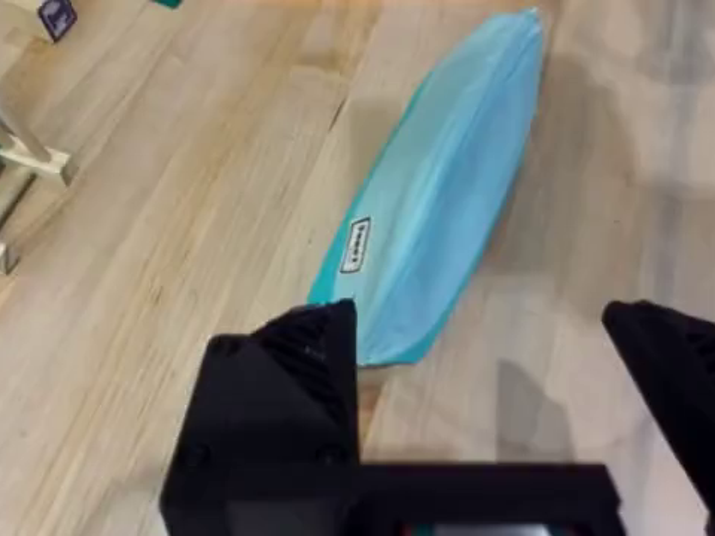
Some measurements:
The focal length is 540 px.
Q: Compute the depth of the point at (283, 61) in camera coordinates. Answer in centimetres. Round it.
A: About 40 centimetres.
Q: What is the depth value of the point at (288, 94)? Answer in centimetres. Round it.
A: I'd estimate 39 centimetres.
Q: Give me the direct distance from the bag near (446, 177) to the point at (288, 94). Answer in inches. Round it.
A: ~7 inches
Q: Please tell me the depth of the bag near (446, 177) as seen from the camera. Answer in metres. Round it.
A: I'd estimate 0.26 metres.
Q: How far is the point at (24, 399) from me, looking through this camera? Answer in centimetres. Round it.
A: Maybe 30 centimetres.
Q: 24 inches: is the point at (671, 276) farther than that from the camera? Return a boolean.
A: False
